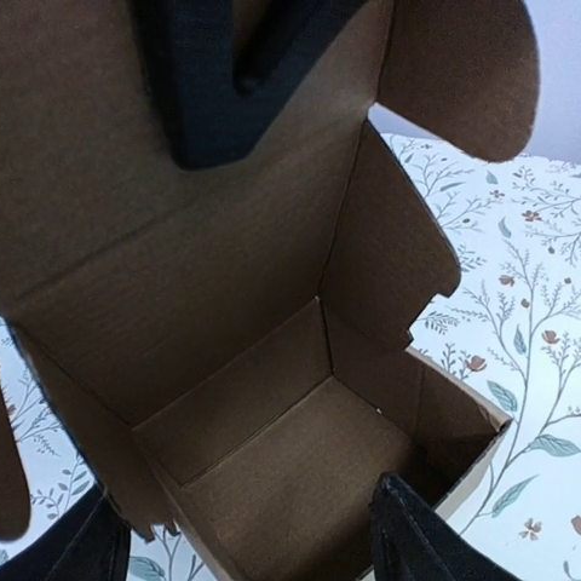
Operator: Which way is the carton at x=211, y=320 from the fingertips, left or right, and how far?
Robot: Looks like 12 millimetres to the left.
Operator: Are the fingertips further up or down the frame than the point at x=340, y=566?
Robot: In the frame, the fingertips appear further up.
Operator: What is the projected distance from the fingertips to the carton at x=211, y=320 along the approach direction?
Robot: 40 millimetres along the approach axis.
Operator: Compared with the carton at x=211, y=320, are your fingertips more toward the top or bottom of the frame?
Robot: The fingertips are nearer the bottom of the frame than the carton at x=211, y=320.
